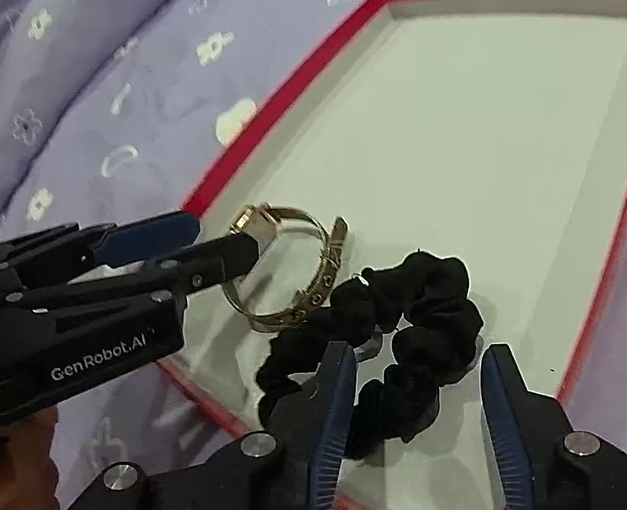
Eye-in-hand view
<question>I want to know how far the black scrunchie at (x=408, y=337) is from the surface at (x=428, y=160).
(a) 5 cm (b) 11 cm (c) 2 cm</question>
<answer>b</answer>
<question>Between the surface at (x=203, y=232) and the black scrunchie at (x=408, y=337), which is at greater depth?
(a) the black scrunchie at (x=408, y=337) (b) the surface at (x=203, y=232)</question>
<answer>b</answer>
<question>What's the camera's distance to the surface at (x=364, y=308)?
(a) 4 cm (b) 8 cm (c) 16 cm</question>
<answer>c</answer>
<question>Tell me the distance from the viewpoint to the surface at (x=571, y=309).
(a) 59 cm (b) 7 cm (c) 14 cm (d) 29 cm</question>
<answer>c</answer>
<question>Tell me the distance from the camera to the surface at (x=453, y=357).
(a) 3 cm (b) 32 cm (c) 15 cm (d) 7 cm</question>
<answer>c</answer>
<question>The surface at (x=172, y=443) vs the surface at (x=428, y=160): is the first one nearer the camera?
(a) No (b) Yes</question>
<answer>b</answer>
